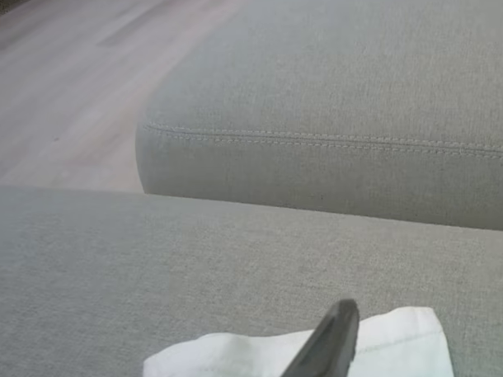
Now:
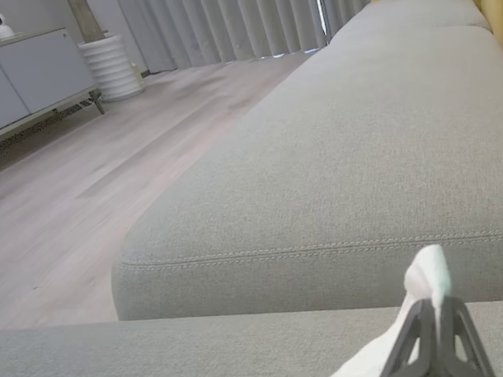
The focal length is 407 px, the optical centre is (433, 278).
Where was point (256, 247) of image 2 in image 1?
[298, 129]
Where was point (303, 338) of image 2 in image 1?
[356, 251]
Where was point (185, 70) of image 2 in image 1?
out of view
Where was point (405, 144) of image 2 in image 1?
[483, 26]
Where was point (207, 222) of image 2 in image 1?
[244, 90]
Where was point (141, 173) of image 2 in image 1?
[167, 25]
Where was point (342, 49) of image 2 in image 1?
out of view
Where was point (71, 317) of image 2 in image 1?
[93, 175]
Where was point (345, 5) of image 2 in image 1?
out of view
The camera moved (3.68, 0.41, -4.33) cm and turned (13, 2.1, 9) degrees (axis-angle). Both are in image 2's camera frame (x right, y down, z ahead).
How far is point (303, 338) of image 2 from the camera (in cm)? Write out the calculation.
In image 1: (356, 251)
Lens distortion: small
Without the rotation = (356, 251) rotated by (-13, -2.1, -9) degrees = (343, 358)
Parallax in x = 343 - 303 = 40 px
Pixels from centre = 343 - 433 = -90 px
Depth = (focal length * move right - pixels from centre * move ahead) / parallax = (407 * 3.68 - (-90) * (-4.33)) / 40 = (1497.76 - 389.7) / 40 = 1108.06 / 40 = 27.7 cm
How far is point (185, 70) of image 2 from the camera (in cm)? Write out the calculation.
In image 1: out of view, so can't triangulate
Estimated depth ≈ 327.5 cm
